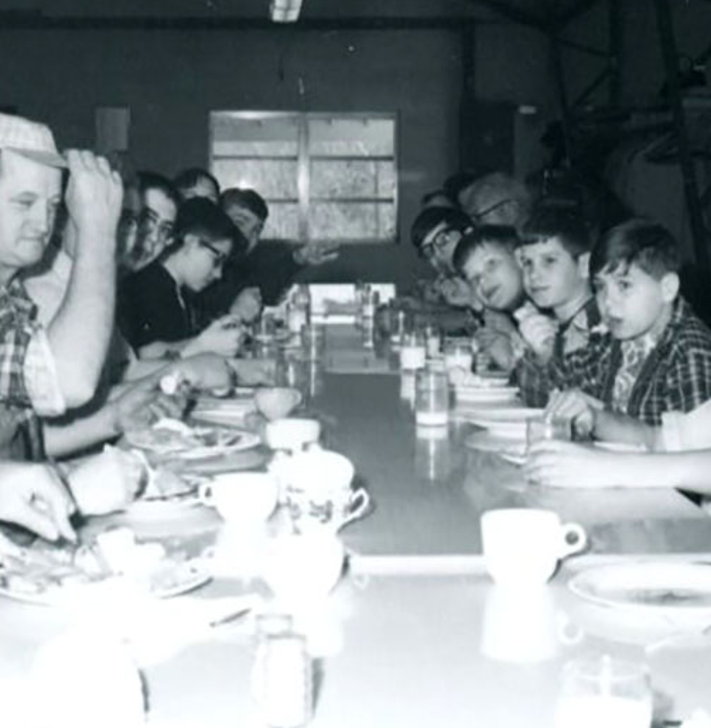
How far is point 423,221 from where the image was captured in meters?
8.24

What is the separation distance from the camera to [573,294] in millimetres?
4954

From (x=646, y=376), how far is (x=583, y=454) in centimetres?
113

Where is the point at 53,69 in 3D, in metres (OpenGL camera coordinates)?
(-2.69, 2.62, -12.92)

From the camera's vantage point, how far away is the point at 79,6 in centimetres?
1284

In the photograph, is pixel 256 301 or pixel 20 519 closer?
pixel 20 519

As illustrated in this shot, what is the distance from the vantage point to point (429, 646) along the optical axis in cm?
163

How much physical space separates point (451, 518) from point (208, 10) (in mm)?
11166

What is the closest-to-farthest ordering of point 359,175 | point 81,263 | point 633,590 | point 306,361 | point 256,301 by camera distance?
point 633,590
point 81,263
point 306,361
point 256,301
point 359,175

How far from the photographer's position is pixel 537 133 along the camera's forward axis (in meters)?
13.2

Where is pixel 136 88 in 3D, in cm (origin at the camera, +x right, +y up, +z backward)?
(-196, 246, -1300)

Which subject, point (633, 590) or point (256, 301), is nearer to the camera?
point (633, 590)

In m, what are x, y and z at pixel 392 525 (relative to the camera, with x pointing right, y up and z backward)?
(0.06, -0.25, -2.33)

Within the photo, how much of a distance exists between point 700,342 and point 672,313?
26 centimetres

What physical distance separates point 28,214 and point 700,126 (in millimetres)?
5987

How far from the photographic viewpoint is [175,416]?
355 cm

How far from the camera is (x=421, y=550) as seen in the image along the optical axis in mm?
2125

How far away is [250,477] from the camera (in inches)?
83.8

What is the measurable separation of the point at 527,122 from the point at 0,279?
10030 millimetres

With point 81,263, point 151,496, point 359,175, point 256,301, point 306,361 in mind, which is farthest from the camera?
point 359,175

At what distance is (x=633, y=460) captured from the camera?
254 cm

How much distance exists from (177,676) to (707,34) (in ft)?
29.6

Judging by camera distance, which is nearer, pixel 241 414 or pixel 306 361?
pixel 241 414
